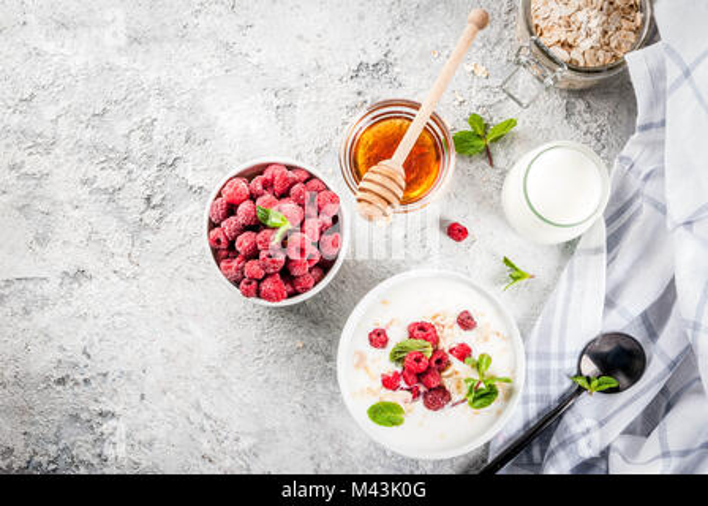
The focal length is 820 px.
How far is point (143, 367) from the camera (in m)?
0.607
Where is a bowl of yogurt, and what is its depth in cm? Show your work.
Location: (443, 315)
Opposite edges: (406, 272), (455, 456)
Size in the image = √((455 - 406)² + (456 - 272)²) = 190 px
Real size ≈ 13.3 cm
Depth = focal length × real size / size in the image = 820 × 13.3 / 190 = 57.4 cm
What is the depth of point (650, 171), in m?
0.578
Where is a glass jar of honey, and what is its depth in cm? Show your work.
Location: (384, 143)
Opposite edges: (350, 128), (451, 173)
Size in the image = √((451 - 350)² + (173 - 128)²) = 111 px
Real size ≈ 7.8 cm
Depth = focal length × real size / size in the image = 820 × 7.8 / 111 = 57.6 cm
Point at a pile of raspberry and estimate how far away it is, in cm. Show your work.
Location: (256, 237)
Opposite edges: (228, 279), (326, 185)
Size in the image = √((326 - 228)² + (279 - 185)²) = 136 px
Real size ≈ 8.8 cm
Depth = focal length × real size / size in the image = 820 × 8.8 / 136 = 53.1 cm
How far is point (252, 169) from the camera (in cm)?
55.4
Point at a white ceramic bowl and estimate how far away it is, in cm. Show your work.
Location: (350, 350)
Opposite edges: (345, 326), (515, 404)
Size in the image = √((515 - 345)² + (404 - 326)²) = 187 px
Real size ≈ 13.0 cm
Depth = focal length × real size / size in the image = 820 × 13.0 / 187 = 57.0 cm
